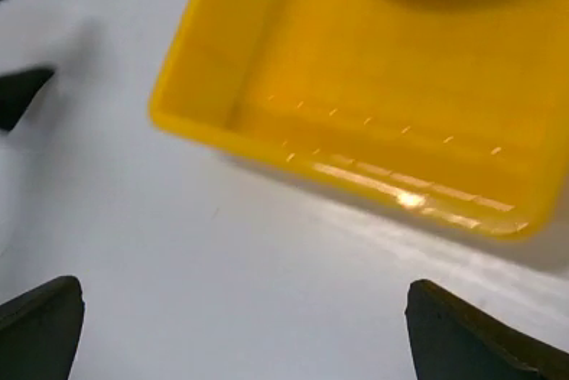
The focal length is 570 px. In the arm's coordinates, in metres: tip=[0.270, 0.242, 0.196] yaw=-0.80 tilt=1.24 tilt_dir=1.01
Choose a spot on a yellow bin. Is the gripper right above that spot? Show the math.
Yellow bin: at (439, 107)
Going straight down, the gripper lands at: (454, 340)
Gap right in the image ≈ 0.005 m, ignoring height (the point only appears left of the landing spot because of the viewpoint)
Gap up in the image ≈ 0.127 m
Image right, in the arm's axes = (cos(yaw), sin(yaw)) = (cos(-0.80), sin(-0.80)) = (0.697, -0.717)
Image up, in the arm's axes = (-sin(yaw), cos(yaw)) = (0.717, 0.697)
Move = gap right · image right + gap up · image up = 0.005 · (0.697, -0.717) + 0.127 · (0.717, 0.697) = (0.095, 0.085) m
New position = tip + move = (0.270, 0.242) + (0.095, 0.085) = (0.365, 0.327) m
Length of the move = √(0.095² + 0.085²) = 0.127 m
Lined up (within 0.02 m)? 0.127 ≥ 0.02, so no
